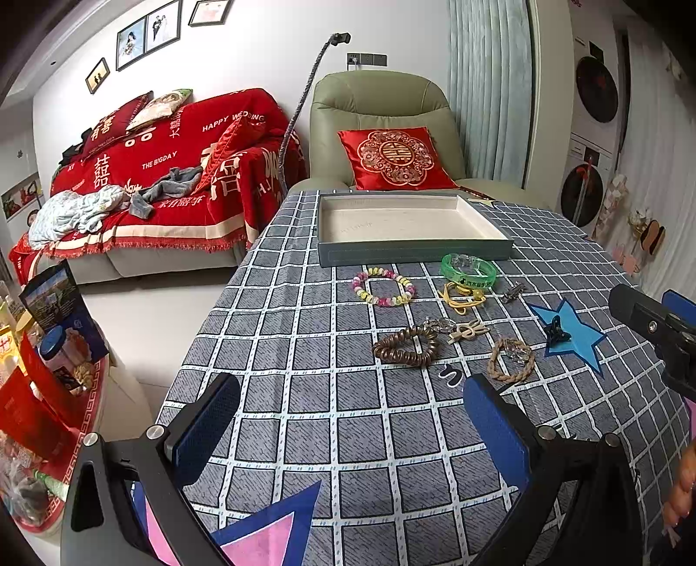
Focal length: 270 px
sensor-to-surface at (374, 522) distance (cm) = 13
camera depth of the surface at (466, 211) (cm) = 48
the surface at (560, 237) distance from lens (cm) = 46
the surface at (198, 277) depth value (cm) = 130
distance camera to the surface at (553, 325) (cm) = 23
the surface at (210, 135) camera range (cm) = 122
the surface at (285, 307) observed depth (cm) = 29
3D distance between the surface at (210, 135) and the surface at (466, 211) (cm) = 152
